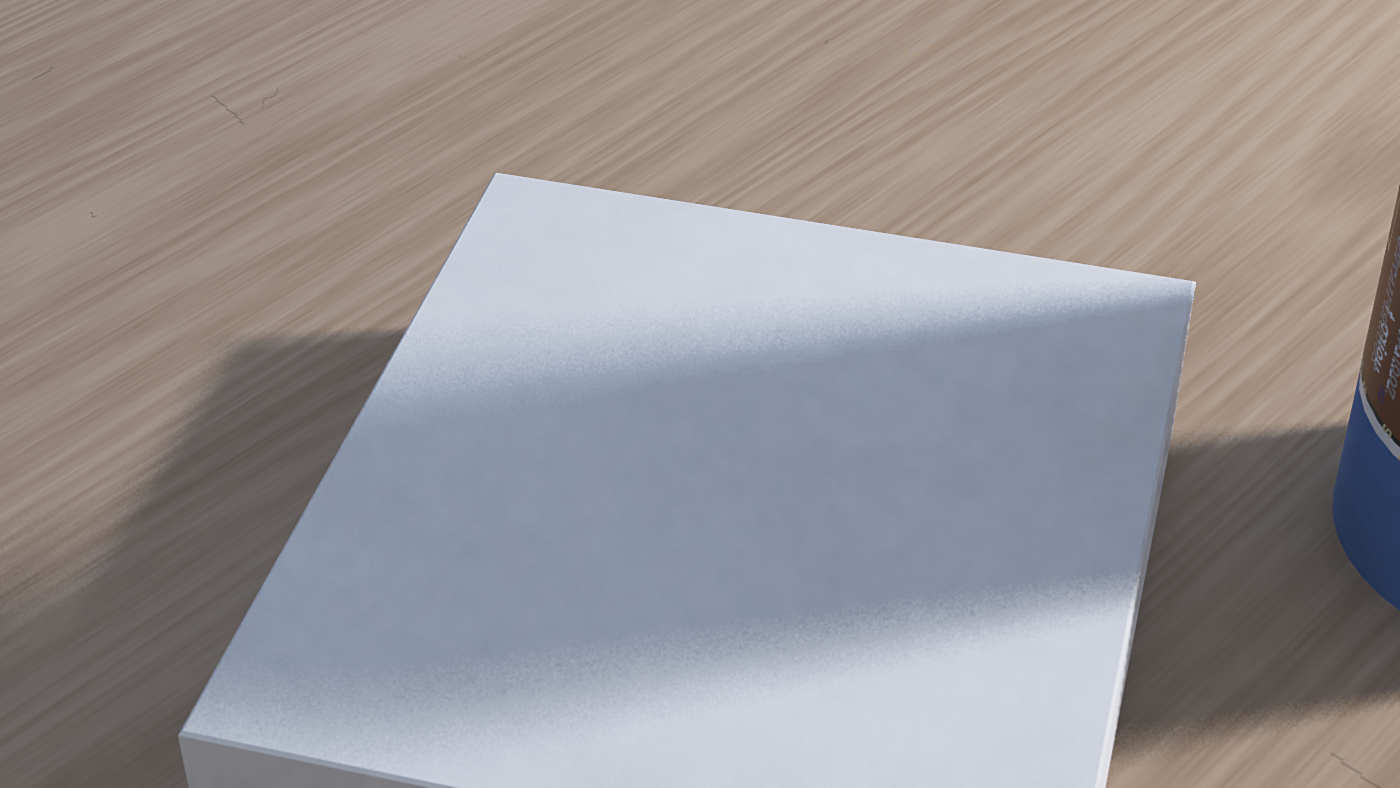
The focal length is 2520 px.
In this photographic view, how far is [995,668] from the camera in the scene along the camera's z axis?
0.509 metres

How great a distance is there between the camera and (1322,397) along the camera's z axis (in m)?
0.648

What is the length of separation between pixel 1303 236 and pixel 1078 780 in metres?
0.262

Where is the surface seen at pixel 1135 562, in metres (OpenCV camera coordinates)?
(0.092, 0.036, 0.532)

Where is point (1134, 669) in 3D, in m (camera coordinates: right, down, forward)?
(0.099, 0.063, 0.576)

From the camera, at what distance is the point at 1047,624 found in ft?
1.700

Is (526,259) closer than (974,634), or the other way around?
(974,634)

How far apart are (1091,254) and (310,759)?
295 millimetres

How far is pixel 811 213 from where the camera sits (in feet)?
2.328

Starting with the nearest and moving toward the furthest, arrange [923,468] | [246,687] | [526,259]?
[246,687] < [923,468] < [526,259]

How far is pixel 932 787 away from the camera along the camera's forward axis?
48.5 centimetres

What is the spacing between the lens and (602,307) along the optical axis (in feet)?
1.962

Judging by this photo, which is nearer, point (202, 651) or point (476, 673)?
point (476, 673)

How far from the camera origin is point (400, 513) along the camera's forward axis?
544 millimetres

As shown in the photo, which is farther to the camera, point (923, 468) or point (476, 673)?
point (923, 468)

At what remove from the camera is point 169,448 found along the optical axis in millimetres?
635

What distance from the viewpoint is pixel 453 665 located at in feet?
1.674

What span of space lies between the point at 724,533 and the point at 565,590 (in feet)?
0.123

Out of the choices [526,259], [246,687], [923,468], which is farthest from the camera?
[526,259]

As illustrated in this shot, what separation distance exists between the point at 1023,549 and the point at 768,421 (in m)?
0.068

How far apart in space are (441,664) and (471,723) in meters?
0.017

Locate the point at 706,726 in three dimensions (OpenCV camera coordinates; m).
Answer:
(0.001, 0.066, 0.497)

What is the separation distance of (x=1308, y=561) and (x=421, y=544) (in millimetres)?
215
